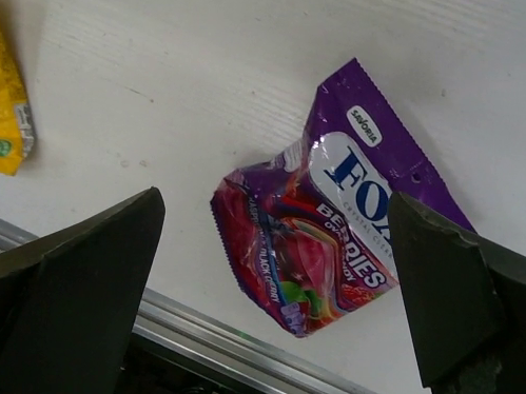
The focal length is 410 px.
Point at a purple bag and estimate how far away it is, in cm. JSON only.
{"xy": [303, 216], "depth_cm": 22.6}
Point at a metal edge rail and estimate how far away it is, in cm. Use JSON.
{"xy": [248, 360], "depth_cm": 34.1}
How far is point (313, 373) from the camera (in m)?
0.331
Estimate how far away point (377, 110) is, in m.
0.215
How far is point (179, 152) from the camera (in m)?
0.286
